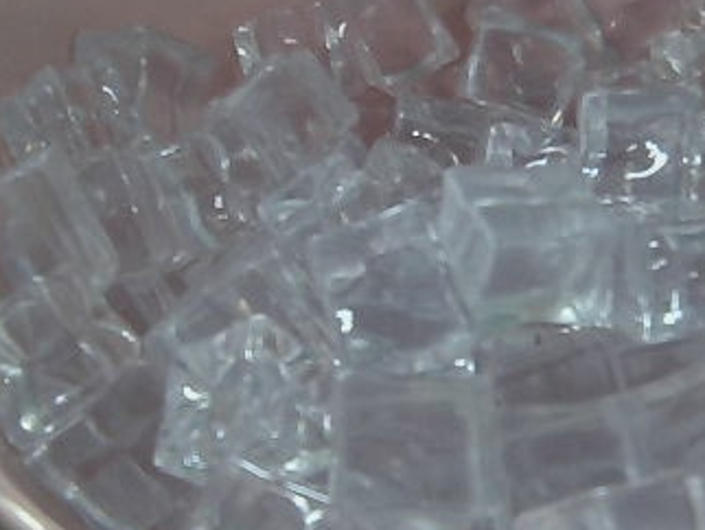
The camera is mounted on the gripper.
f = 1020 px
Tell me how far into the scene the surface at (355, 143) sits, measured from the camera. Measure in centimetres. 21.3 centimetres
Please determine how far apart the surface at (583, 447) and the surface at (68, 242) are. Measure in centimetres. 8.8 centimetres
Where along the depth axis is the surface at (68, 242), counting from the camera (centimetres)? 16.8 centimetres
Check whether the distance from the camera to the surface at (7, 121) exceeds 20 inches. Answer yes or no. No
